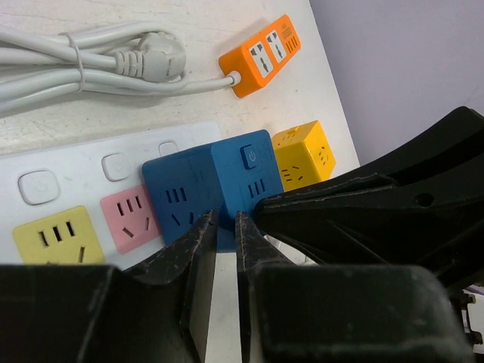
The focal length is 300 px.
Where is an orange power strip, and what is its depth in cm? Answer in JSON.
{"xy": [261, 55], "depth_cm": 32.3}
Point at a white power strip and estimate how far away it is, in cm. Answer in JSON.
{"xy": [76, 162], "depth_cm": 15.5}
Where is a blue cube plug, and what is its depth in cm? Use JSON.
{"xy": [212, 181], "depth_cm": 15.1}
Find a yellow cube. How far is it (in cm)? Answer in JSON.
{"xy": [304, 153], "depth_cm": 31.0}
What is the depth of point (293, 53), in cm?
39.0
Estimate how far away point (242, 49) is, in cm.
29.6
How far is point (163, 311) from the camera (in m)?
0.051
